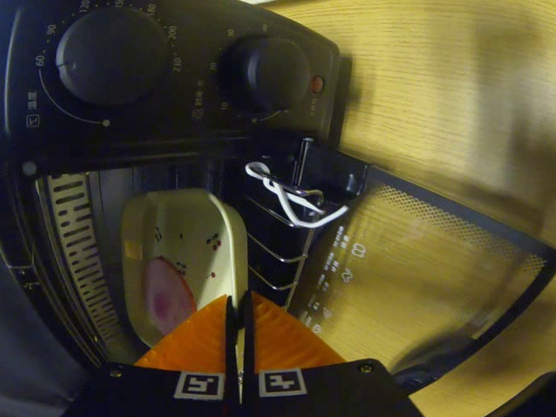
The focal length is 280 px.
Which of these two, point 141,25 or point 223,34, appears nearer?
point 141,25

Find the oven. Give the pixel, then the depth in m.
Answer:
[164, 93], 0.087 m

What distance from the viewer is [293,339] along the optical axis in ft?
0.32

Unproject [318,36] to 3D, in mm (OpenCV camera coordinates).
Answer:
(28, -109, 126)

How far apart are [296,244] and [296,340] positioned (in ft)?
0.24

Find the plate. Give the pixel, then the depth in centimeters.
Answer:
(190, 246), 17.0 centimeters

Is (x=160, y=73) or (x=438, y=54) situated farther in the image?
(x=438, y=54)

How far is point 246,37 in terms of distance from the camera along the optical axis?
9.8 centimetres

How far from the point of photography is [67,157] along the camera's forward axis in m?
0.07

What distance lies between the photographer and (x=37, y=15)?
3.9cm

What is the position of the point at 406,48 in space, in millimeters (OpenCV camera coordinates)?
(80, -101, 120)

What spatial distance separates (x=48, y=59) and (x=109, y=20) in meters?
0.03

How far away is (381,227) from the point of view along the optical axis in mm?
143

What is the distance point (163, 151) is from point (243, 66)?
0.05 metres

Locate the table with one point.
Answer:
(497, 66)

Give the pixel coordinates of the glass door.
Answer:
(420, 271)

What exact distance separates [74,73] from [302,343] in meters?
0.13

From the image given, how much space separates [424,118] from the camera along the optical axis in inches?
5.08

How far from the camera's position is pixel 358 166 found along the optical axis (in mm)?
137

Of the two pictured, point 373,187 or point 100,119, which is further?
point 373,187

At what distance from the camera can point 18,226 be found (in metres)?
0.07
